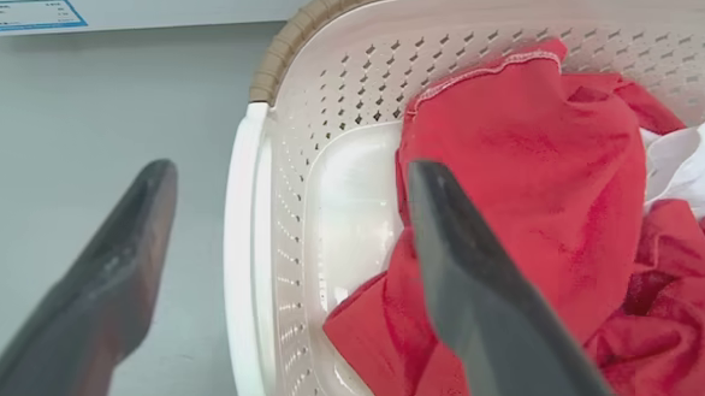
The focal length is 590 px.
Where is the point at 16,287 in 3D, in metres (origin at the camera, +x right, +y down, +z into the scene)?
(-0.205, 0.055, 0.342)

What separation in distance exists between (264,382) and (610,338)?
0.16 meters

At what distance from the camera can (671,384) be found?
10.54 inches

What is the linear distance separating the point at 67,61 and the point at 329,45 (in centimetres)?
21.9

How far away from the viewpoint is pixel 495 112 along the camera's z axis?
29.8 cm

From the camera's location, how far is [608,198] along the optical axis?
0.900ft

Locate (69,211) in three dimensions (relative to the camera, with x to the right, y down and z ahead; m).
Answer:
(-0.179, 0.009, 0.356)

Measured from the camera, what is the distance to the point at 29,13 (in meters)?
0.31

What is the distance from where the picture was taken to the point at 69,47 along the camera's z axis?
0.38 meters

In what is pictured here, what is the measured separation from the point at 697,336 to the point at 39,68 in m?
0.40

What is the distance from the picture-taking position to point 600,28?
0.30 metres

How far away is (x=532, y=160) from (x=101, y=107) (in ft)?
0.88

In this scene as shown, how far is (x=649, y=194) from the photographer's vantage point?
0.30 m

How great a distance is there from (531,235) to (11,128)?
1.057 feet

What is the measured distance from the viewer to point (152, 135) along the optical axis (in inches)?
14.72

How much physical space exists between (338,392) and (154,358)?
4.35 inches

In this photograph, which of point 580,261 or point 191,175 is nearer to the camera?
point 580,261

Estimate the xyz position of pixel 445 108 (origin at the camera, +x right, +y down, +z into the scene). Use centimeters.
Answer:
(4.8, -4.7, 31.1)

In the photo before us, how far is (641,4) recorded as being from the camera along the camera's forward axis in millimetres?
282
